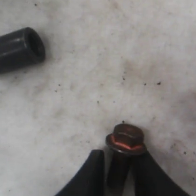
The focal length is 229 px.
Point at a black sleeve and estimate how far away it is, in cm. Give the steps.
Position in the image: (7, 52)
Edge pixels: (0, 36), (10, 71)
Span in pixels = √((10 - 0)² + (71 - 36)²) = 36 px
Actual span ≈ 1.7 cm
Distance = focal length · actual span / span in pixels = 229 · 1.7 / 36 = 10.8 cm
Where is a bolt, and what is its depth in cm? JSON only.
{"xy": [125, 138], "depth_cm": 10.7}
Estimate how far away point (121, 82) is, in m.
0.12
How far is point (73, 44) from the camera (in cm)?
11.8
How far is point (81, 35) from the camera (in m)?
0.12
